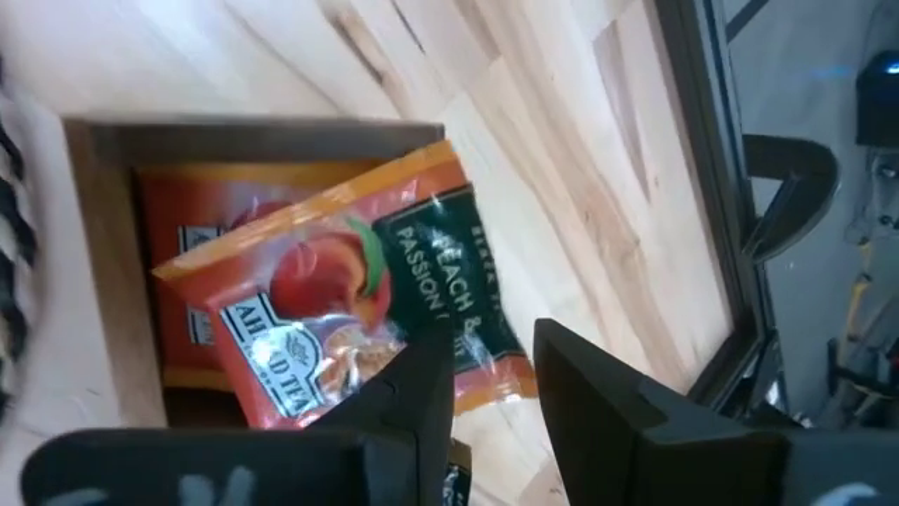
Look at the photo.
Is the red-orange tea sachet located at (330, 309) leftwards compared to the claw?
yes
